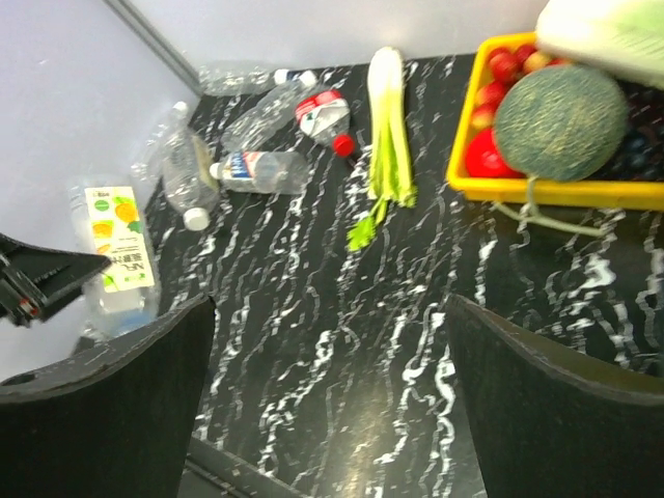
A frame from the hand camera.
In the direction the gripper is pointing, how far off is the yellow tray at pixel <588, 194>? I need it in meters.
0.251m
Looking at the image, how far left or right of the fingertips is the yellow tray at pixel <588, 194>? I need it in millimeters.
Right 279mm
